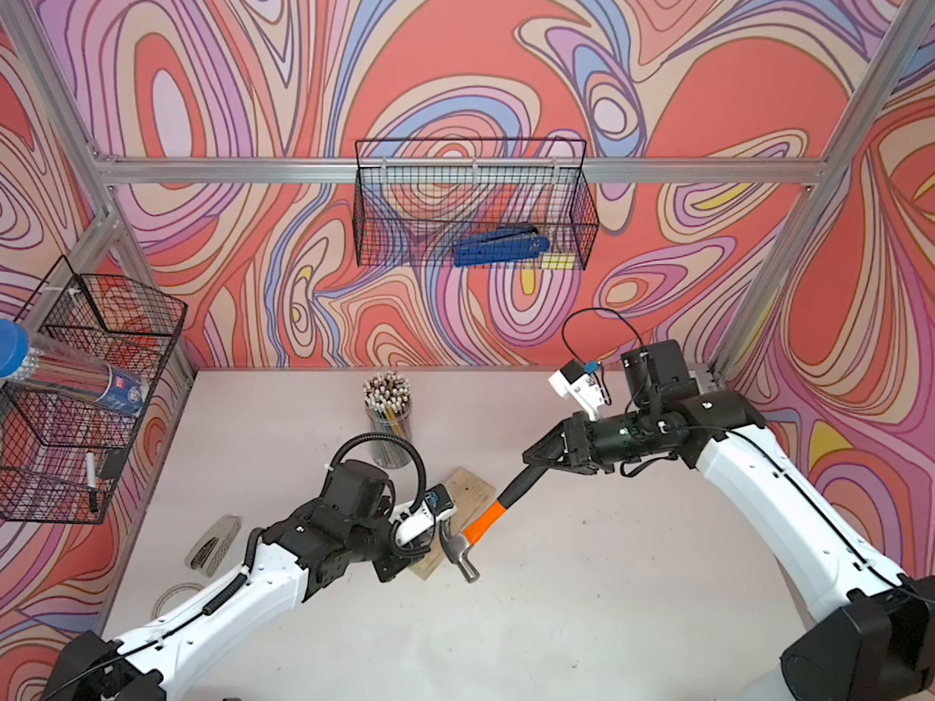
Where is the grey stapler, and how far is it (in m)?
(207, 550), 0.926 m
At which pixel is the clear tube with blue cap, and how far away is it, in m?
(4, 348), 0.631 m
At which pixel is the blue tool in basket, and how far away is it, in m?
(496, 244), 0.837 m
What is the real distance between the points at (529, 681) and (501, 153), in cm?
83.9
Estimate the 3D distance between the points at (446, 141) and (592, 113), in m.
0.232
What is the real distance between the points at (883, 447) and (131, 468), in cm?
125.0
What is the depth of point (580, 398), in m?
0.710
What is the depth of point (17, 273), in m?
0.758
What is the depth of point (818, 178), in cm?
91.5
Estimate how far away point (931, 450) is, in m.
0.744
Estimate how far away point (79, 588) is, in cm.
88.9
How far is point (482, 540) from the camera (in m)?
0.766
